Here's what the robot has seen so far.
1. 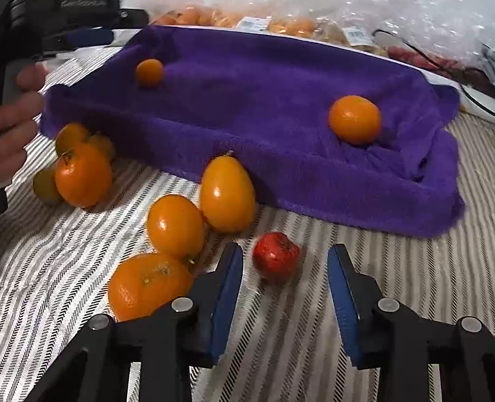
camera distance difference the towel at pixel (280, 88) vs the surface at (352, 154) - 0.072 m
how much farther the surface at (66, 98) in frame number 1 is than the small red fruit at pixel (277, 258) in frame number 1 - 0.074 m
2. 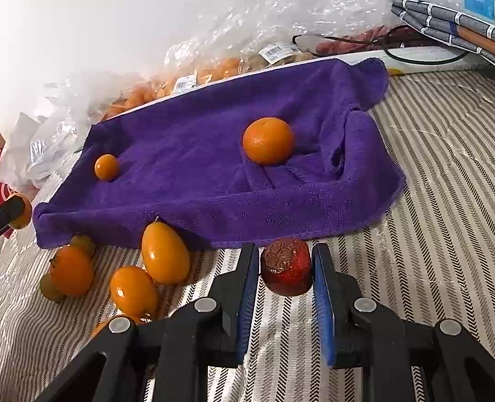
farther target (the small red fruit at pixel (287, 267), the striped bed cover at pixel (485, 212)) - the striped bed cover
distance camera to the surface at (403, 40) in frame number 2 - 0.273 m
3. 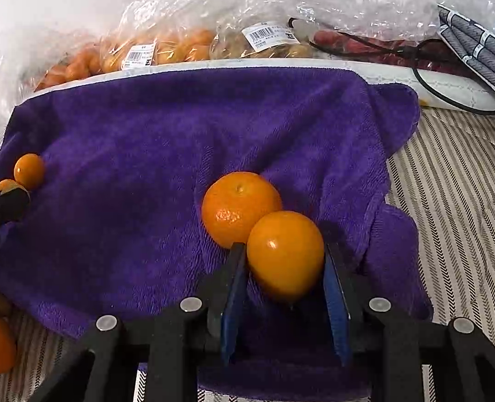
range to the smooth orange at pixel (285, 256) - 0.105 m
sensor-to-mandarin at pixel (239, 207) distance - 0.129 m
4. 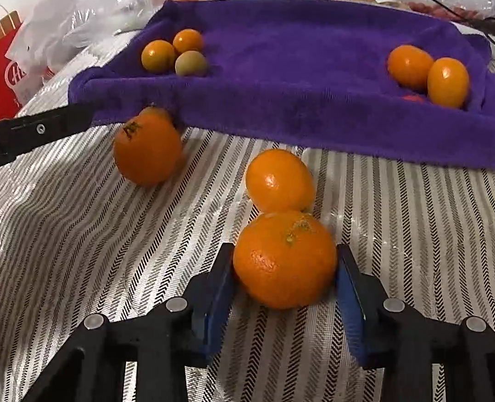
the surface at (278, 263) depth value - 0.097 m
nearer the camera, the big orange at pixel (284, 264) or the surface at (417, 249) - the big orange at pixel (284, 264)
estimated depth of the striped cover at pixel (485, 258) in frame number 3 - 0.123 m
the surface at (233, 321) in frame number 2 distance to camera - 0.074 m
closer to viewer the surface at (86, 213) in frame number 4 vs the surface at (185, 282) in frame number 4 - the surface at (185, 282) in frame number 4
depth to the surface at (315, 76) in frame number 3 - 0.192 m
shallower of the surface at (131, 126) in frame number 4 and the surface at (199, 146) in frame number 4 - the surface at (131, 126) in frame number 4
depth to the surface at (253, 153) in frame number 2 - 0.215 m
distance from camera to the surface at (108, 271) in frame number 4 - 0.134 m
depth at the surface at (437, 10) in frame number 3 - 0.180 m
